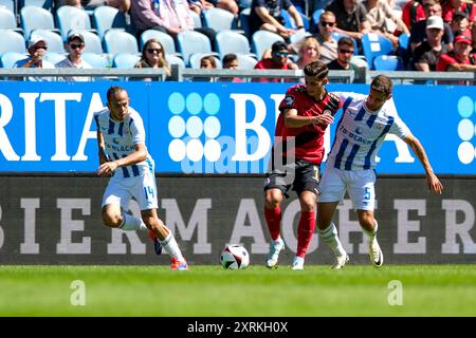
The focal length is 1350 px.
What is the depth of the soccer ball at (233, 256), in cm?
1532.8
